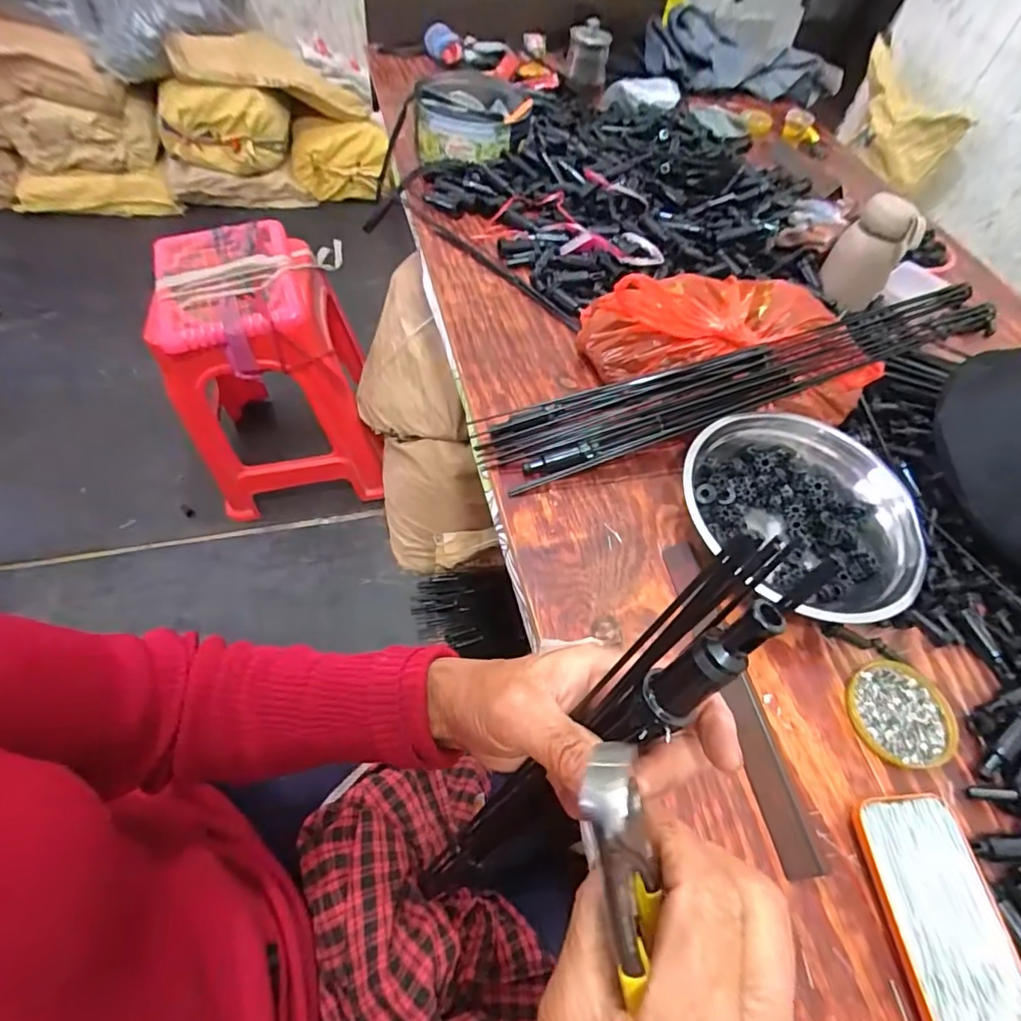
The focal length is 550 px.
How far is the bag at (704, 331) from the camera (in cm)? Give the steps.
Endpoints: (580, 313), (883, 367)
Actual size ≈ 34.1 cm
Apparent size = √((883 - 580)² + (367 - 313)²) = 308 px
Depth = focal length × actual size / apparent size = 550 × 34.1 / 308 = 60.9 cm
